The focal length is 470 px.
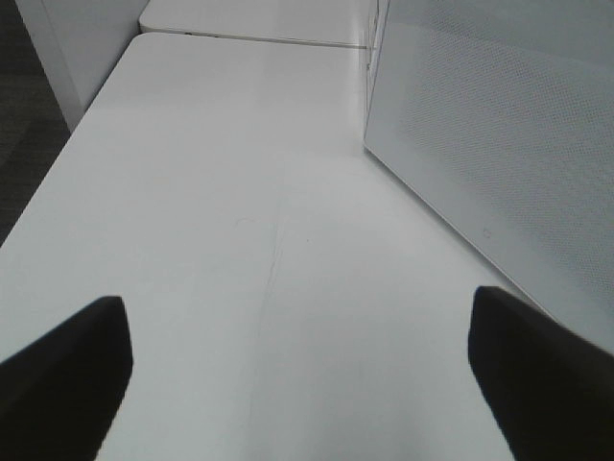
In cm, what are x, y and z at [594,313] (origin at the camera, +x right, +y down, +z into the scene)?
(21.8, 7.8, 36.1)

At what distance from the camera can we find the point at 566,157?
1.085ft

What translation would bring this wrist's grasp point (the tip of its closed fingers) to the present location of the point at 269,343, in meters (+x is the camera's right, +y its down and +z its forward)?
(-0.029, 0.077, 0.266)

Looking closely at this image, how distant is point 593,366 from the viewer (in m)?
0.082

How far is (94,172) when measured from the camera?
0.509m

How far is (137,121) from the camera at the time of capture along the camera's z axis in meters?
0.571

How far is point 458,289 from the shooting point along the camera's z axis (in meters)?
0.431

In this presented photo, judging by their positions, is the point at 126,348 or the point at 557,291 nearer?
the point at 126,348

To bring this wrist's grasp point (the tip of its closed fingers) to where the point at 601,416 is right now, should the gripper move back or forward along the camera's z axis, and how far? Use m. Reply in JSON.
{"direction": "back", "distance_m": 0.047}

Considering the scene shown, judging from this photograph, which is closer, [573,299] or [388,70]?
[573,299]

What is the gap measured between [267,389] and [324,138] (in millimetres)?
306

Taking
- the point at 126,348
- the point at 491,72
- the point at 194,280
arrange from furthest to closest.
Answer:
the point at 194,280 → the point at 491,72 → the point at 126,348

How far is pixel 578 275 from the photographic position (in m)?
0.359

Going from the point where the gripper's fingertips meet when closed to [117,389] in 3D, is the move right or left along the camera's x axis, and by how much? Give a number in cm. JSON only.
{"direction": "left", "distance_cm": 4.4}

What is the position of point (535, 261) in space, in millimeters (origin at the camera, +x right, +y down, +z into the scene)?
(190, 43, 393)

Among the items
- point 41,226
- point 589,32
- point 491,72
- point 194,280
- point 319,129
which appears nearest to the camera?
point 589,32

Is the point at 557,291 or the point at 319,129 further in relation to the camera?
the point at 319,129

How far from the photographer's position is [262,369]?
0.373 meters

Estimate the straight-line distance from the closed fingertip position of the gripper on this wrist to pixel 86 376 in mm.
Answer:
50

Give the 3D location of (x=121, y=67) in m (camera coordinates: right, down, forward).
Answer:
(-0.249, -0.192, 0.646)

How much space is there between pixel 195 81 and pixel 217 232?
0.266 meters

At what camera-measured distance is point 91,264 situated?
43.1cm

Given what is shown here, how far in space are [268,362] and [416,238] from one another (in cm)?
19.1

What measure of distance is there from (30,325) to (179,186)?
0.187m

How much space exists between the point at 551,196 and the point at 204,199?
318 mm

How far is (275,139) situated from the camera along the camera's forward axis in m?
0.561

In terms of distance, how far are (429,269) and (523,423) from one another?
35.3cm
